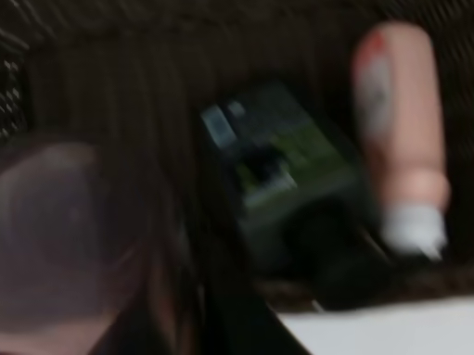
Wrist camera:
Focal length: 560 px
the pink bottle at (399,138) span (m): 0.12
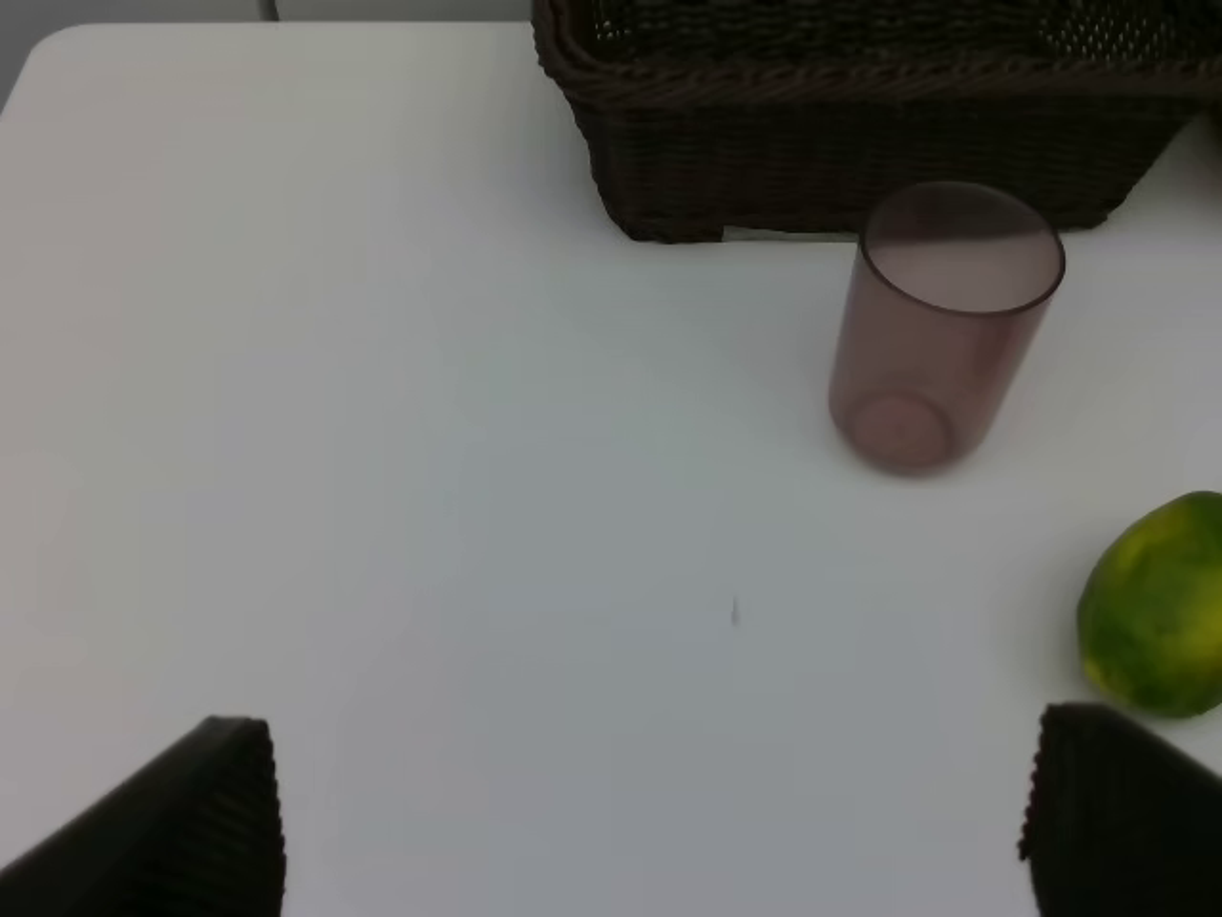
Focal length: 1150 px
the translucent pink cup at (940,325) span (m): 0.11
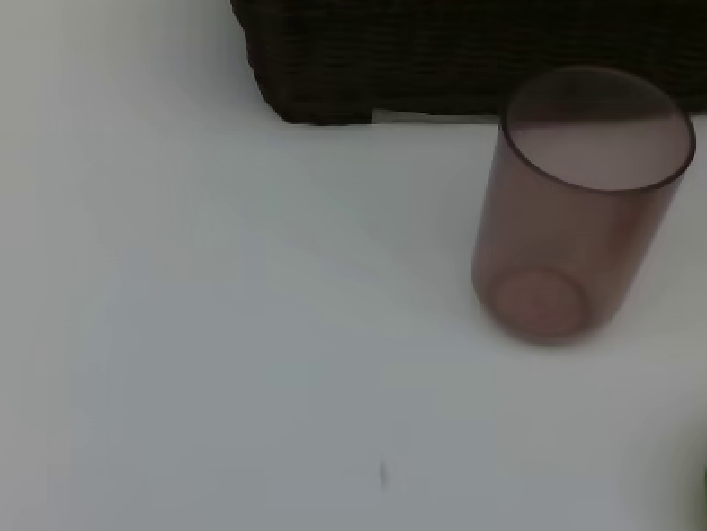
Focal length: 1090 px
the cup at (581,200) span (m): 0.11
